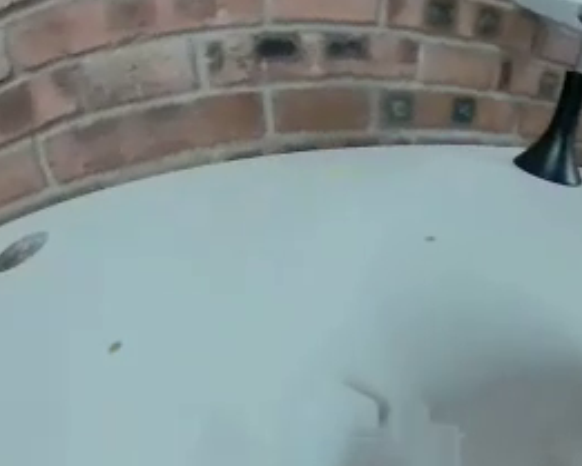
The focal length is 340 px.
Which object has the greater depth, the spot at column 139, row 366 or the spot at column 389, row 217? The spot at column 389, row 217 is further away.
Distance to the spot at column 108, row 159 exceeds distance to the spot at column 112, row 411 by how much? The spot at column 108, row 159 is 24 centimeters farther back.
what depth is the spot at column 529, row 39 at It's 40 centimeters away.
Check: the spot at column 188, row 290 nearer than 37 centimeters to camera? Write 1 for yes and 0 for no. 1
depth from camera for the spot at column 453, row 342 15 centimeters, roughly.
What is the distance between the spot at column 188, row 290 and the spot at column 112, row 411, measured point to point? The distance is about 8 centimeters.
